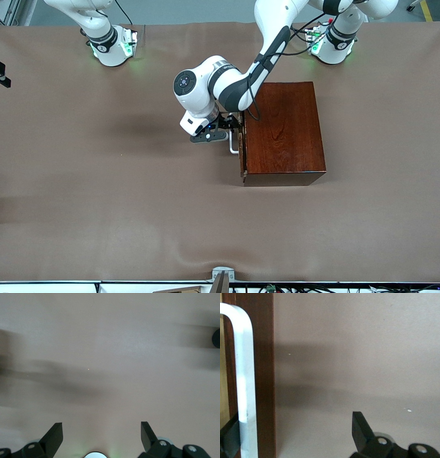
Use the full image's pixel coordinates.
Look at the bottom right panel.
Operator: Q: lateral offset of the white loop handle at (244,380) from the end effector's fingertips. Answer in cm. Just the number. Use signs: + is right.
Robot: -3.6
